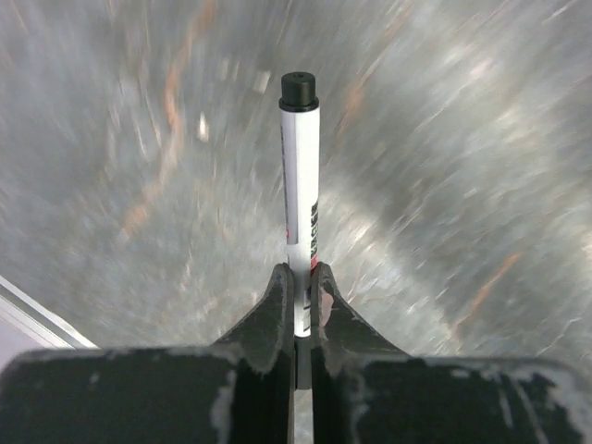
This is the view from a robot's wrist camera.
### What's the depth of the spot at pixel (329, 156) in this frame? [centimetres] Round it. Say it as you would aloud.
twenty-six centimetres

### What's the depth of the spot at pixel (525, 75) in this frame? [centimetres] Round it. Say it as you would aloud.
twenty-four centimetres

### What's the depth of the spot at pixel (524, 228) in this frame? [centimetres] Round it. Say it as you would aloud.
twenty-eight centimetres

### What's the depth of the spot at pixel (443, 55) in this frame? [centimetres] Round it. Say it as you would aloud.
twenty-four centimetres

